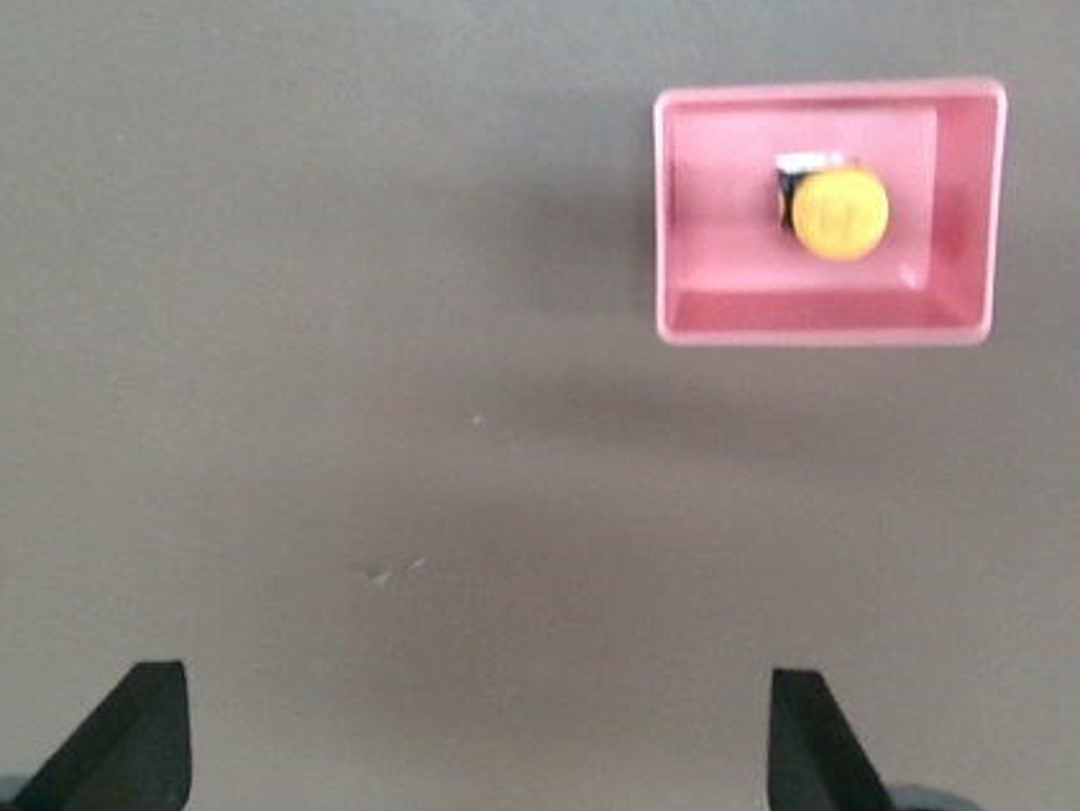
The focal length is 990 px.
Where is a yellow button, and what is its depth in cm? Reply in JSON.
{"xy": [840, 203], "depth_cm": 41.0}
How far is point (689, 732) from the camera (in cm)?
57.0
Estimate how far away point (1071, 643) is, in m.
0.535
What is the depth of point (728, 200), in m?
0.496
